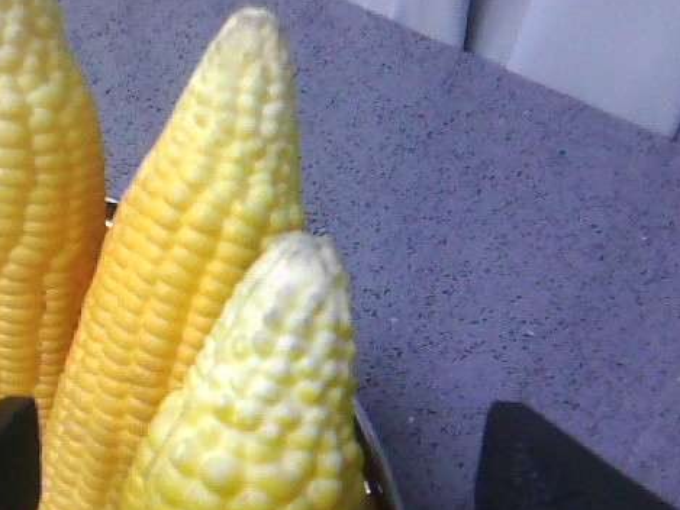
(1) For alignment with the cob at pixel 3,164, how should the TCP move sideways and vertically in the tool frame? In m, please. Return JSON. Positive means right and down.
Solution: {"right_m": -0.05, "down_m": -0.04}
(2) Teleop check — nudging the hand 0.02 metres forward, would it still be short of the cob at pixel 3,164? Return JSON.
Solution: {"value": true}
